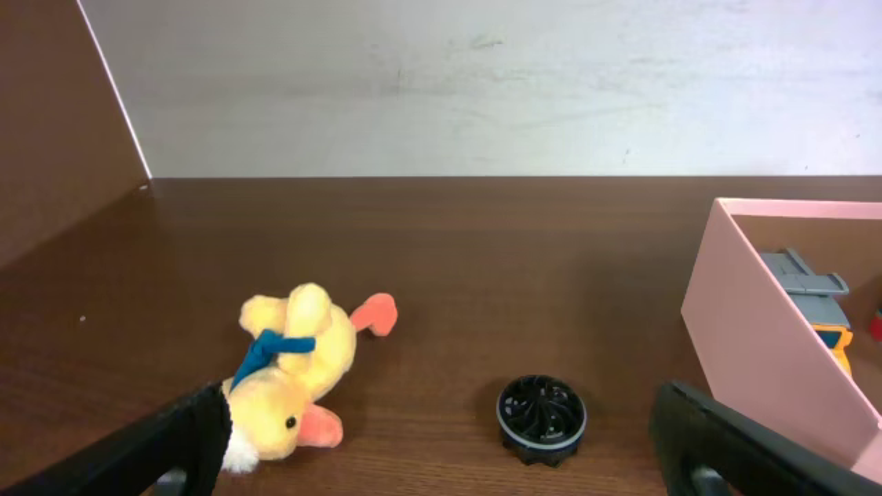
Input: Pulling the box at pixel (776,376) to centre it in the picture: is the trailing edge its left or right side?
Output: Right.
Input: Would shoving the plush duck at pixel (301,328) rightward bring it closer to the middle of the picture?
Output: Yes.
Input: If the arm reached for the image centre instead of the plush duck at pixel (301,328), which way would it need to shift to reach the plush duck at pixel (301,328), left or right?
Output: Left.
